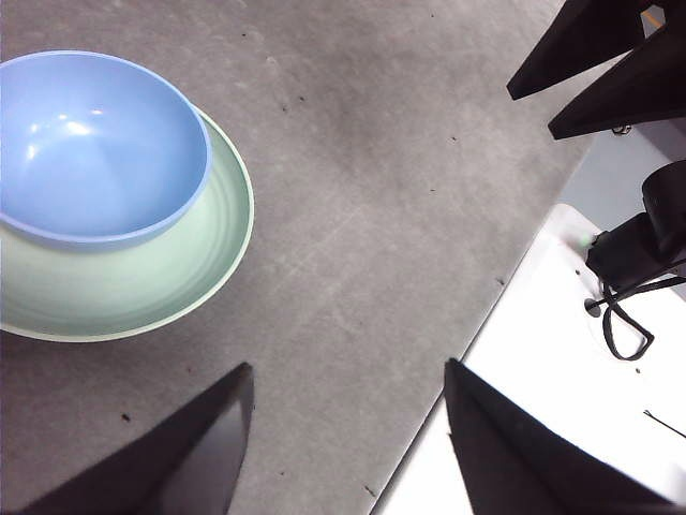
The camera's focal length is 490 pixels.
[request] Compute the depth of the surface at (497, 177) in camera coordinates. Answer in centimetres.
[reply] 50.9 centimetres.
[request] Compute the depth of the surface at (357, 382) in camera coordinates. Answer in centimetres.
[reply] 34.9 centimetres.
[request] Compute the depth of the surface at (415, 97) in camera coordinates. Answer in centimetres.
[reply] 51.2 centimetres.
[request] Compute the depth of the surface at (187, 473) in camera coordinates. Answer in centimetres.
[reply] 8.3 centimetres.
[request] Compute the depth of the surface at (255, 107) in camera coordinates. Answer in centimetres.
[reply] 41.8 centimetres.
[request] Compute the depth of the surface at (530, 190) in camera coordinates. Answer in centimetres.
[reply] 52.0 centimetres.
